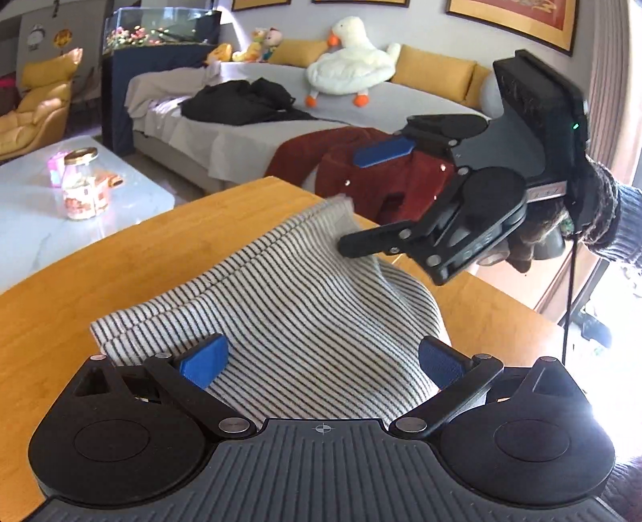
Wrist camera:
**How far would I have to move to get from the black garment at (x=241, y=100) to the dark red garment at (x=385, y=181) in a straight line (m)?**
0.911 m

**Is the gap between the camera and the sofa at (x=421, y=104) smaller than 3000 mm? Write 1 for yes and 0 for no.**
1

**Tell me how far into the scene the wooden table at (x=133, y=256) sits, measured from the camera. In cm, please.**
28.4 cm

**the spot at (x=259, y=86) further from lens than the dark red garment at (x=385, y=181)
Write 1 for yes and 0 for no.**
1

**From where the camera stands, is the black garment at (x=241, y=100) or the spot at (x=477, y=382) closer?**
the spot at (x=477, y=382)

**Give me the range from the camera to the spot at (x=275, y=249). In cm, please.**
18.0 cm

